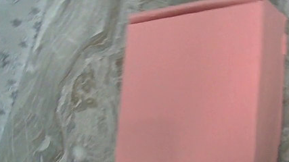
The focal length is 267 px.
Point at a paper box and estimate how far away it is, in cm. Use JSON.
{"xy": [200, 123], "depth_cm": 15.4}
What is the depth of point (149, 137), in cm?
17.6
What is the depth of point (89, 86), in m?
0.29
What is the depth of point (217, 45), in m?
0.15
